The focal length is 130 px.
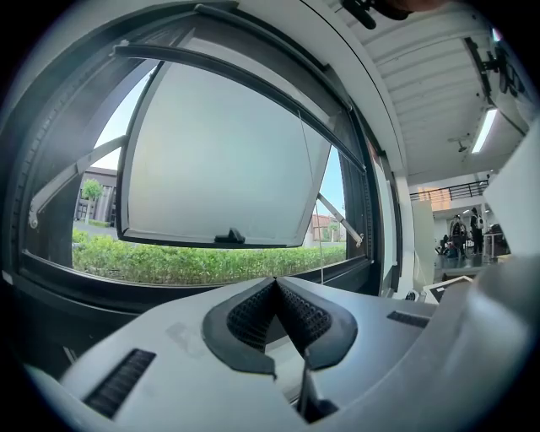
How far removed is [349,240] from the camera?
1.639 feet

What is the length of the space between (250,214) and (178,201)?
0.27 meters

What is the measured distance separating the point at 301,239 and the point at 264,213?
0.28 metres

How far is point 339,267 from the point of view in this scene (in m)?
0.27

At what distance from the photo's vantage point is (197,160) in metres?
0.36

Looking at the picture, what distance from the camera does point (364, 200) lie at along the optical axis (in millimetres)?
450

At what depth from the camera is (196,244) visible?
41.6cm

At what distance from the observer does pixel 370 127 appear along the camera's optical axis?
125.4 centimetres

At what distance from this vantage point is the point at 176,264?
815 mm

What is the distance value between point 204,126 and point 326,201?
60.4cm

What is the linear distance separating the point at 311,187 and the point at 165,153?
2.079ft

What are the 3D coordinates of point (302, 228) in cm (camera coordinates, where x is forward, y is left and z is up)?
(66.9, -15.8, -7.0)

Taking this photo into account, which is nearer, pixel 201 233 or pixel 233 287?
pixel 233 287

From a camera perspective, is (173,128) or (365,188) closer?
(173,128)

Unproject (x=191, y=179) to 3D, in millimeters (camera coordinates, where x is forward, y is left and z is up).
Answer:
(367, 268, 118)

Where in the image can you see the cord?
(306, 147)

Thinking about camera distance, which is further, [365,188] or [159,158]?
[365,188]

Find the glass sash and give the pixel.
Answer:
(220, 160)

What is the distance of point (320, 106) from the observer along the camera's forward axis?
52.8cm
